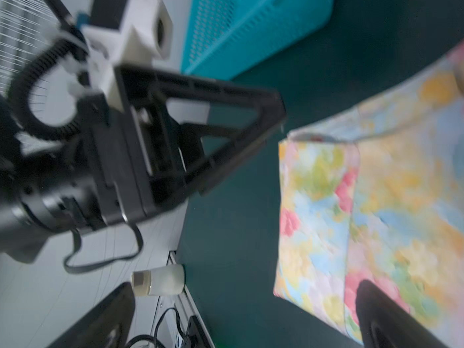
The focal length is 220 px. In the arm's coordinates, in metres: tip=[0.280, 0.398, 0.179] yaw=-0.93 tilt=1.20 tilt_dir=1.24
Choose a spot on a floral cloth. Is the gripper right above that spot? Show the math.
Floral cloth: pixel (415, 182)
Spot straight below the gripper: (397, 282)
Error right in the picture: about 0.032 m
Error up in the picture: about 0.066 m
Picture right, in the arm's axes = (cos(yaw), sin(yaw)) = (cos(-0.93), sin(-0.93)) = (0.598, -0.802)
Picture up, in the arm's axes = (-sin(yaw), cos(yaw)) = (0.802, 0.598)
Move = error right * picture right + error up * picture up = 0.032 * (0.598, -0.802) + 0.066 * (0.802, 0.598) = (0.072, 0.014) m
Target = tip + move = (0.280, 0.398) + (0.072, 0.014) = (0.352, 0.412) m
Distance to move = sqrt(0.072^2 + 0.014^2) = 0.073 m
Lined up (within 0.02 m)? 0.073 >= 0.02, so no
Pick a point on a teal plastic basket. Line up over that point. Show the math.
Teal plastic basket: pixel (254, 14)
Spot straight below the gripper: (397, 282)
Error right in the picture: about -0.041 m
Error up in the picture: about 0.260 m
Picture right, in the arm's axes = (cos(yaw), sin(yaw)) = (cos(-0.93), sin(-0.93)) = (0.598, -0.802)
Picture up, in the arm's axes = (-sin(yaw), cos(yaw)) = (0.802, 0.598)
Move = error right * picture right + error up * picture up = -0.041 * (0.598, -0.802) + 0.260 * (0.802, 0.598) = (0.184, 0.188) m
Target = tip + move = (0.280, 0.398) + (0.184, 0.188) = (0.464, 0.586) m
Distance to move = sqrt(0.184^2 + 0.188^2) = 0.263 m
Lined up before moving (within 0.02 m)? 0.263 >= 0.02, so no
